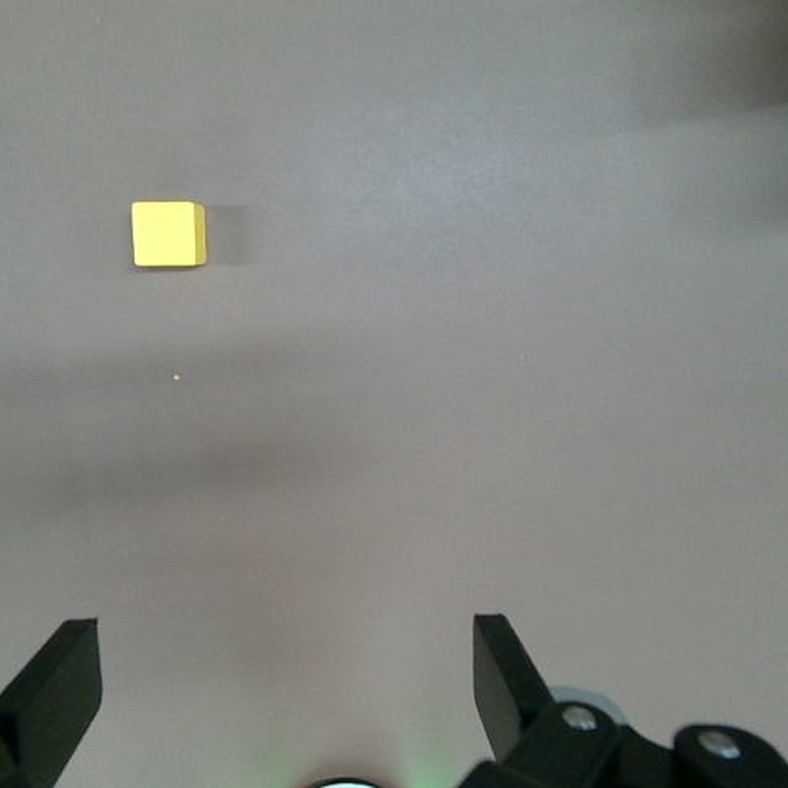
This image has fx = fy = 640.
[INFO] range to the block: 49 centimeters
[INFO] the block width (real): 6 centimeters
